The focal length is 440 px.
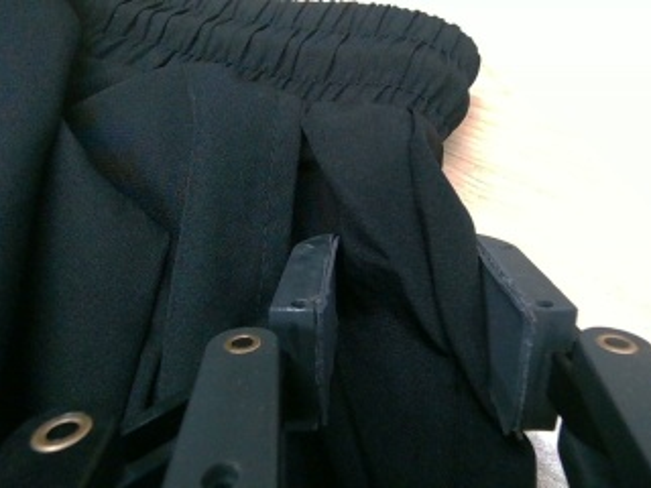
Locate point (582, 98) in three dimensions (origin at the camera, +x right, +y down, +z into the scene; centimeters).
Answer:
(8.7, -4.9, 14.2)

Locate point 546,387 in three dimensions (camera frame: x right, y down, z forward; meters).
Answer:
(0.038, 0.025, 0.073)

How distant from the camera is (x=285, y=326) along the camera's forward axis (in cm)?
7.6

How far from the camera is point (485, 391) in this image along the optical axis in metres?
0.083

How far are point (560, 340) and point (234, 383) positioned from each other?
0.052m

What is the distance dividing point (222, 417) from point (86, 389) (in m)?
0.058

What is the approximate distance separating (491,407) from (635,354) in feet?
0.094

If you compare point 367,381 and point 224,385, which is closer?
point 224,385

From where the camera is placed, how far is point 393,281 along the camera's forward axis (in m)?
0.093

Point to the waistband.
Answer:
(289, 45)

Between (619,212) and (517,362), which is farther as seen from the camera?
(619,212)

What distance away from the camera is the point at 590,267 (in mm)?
119

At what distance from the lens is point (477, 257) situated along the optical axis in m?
0.093

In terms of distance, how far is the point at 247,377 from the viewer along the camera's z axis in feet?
0.210

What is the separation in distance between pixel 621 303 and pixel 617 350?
0.200 feet

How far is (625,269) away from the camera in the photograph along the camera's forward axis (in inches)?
4.60

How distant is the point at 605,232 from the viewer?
4.81 inches

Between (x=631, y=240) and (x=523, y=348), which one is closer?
(x=523, y=348)
